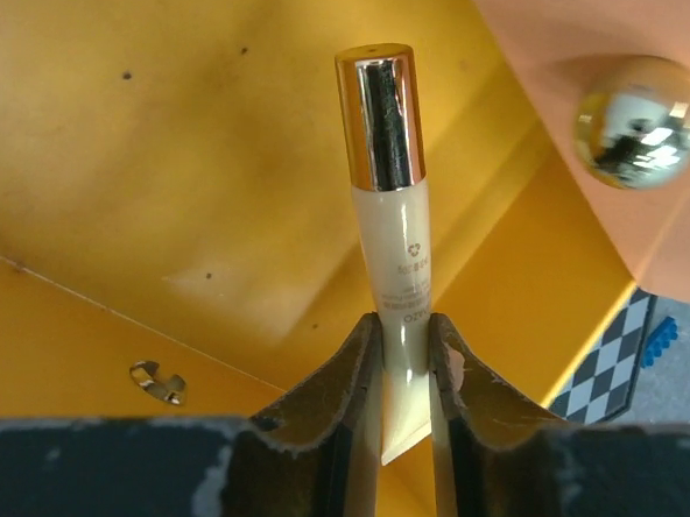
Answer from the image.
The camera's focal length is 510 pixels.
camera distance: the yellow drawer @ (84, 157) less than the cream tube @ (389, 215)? No.
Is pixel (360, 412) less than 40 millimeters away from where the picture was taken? No.
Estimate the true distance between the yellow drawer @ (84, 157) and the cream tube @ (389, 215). 90 millimeters.
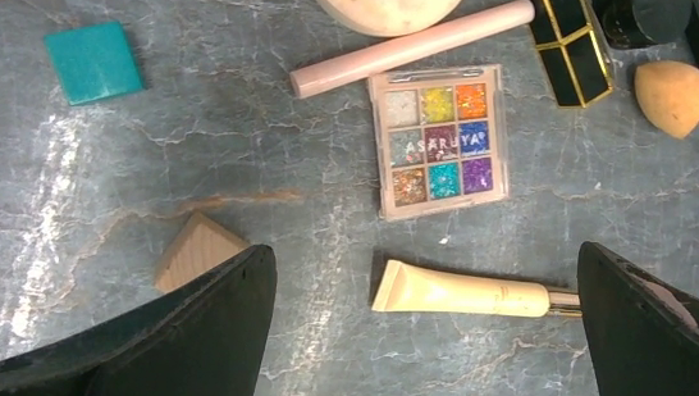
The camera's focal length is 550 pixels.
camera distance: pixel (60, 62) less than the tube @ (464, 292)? Yes.
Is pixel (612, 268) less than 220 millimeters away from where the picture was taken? Yes.
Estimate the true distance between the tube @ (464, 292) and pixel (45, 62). 208 millimeters.
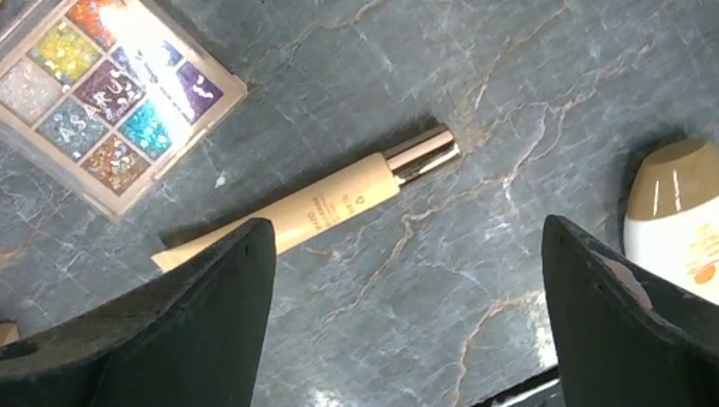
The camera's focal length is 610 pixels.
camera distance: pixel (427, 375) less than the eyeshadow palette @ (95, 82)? No.
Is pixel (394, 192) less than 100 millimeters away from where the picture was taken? No.
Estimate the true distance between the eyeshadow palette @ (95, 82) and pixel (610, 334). 194 millimeters.
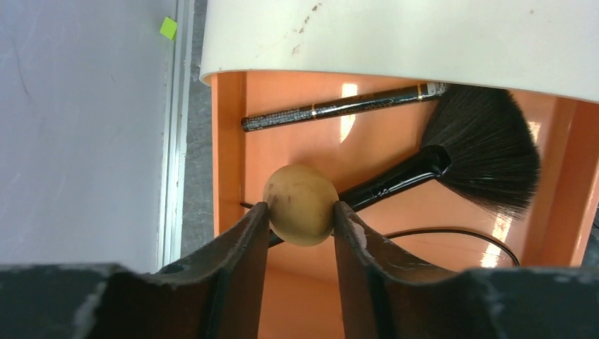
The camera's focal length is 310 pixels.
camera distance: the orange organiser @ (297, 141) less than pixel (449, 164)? No.
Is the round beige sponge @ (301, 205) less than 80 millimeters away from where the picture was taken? No.
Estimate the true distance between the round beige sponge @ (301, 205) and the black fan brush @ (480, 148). 94 millimeters.
